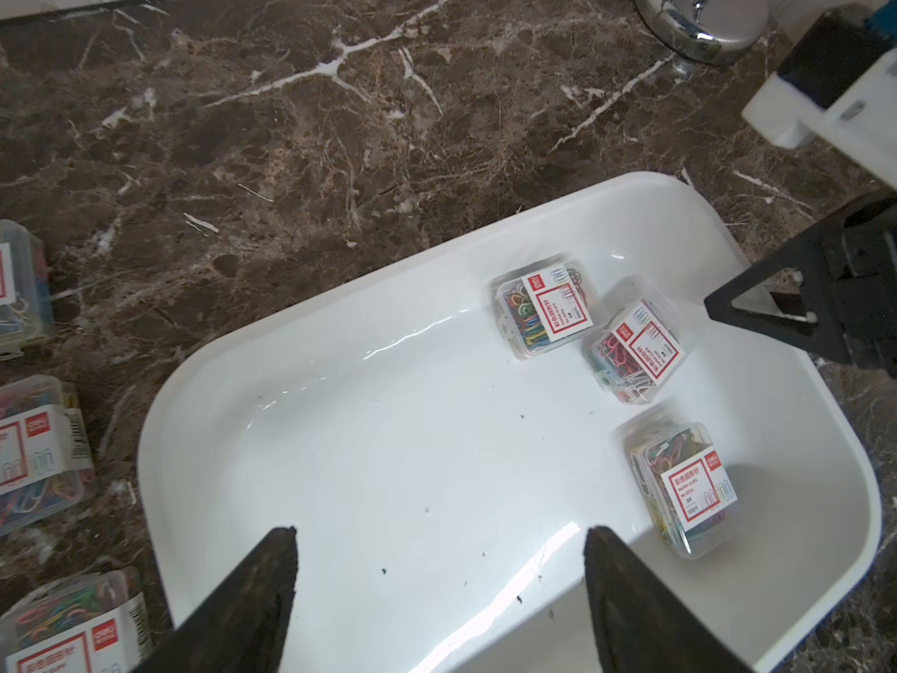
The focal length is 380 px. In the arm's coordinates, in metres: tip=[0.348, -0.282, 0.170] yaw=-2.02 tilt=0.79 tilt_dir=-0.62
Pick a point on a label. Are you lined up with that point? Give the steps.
Label: pixel (698, 484)
Going straight down, the gripper lands at: (398, 497)
Offset right in the picture ≈ 0.192 m
Offset up in the picture ≈ 0.006 m
Picture right, in the arm's axes = (cos(yaw), sin(yaw)) = (cos(-2.02), sin(-2.02)) = (-0.434, -0.901)
Picture up, in the arm's axes = (-sin(yaw), cos(yaw)) = (0.901, -0.434)
Move = offset right × picture right + offset up × picture up = 0.192 × (-0.434, -0.901) + 0.006 × (0.901, -0.434) = (-0.078, -0.176) m
Goal = tip + move = (0.348, -0.282) + (-0.078, -0.176) = (0.270, -0.458) m
Length of the move = √((-0.078)² + (-0.176)²) = 0.193 m
Lined up (within 0.02 m)? 0.193 ≥ 0.02, so no
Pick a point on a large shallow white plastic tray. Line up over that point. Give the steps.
Large shallow white plastic tray: pixel (361, 422)
Going straight down, the gripper lands at: (398, 497)
Offset right in the picture ≈ -0.025 m
Offset up in the picture ≈ 0.043 m
Picture right, in the arm's axes = (cos(yaw), sin(yaw)) = (cos(-2.02), sin(-2.02)) = (-0.434, -0.901)
Picture up, in the arm's axes = (-sin(yaw), cos(yaw)) = (0.901, -0.434)
Move = offset right × picture right + offset up × picture up = -0.025 × (-0.434, -0.901) + 0.043 × (0.901, -0.434) = (0.050, 0.004) m
Goal = tip + move = (0.348, -0.282) + (0.050, 0.004) = (0.398, -0.278) m
Length of the move = √(0.050² + 0.004²) = 0.050 m
Lined up before moving (within 0.02 m)? 0.050 ≥ 0.02, so no
